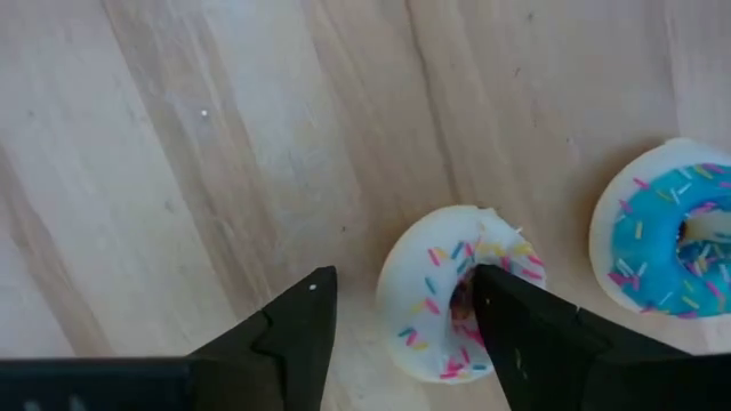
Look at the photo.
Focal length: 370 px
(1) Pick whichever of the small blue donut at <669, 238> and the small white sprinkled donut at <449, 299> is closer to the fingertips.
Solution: The small white sprinkled donut
